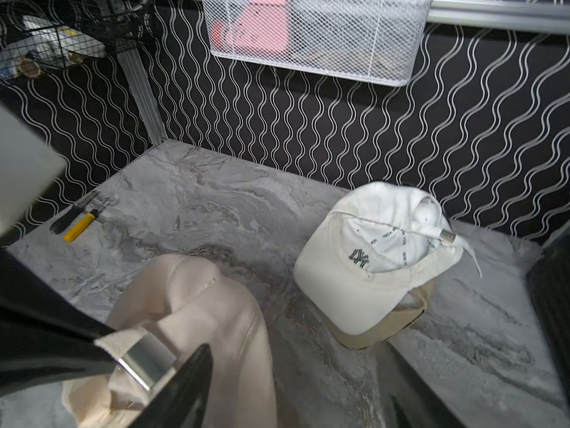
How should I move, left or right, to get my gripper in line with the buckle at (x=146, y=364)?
left
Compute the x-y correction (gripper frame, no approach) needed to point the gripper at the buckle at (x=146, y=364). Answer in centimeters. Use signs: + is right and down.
(-7.3, 2.4)
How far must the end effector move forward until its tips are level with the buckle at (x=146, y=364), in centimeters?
1.3
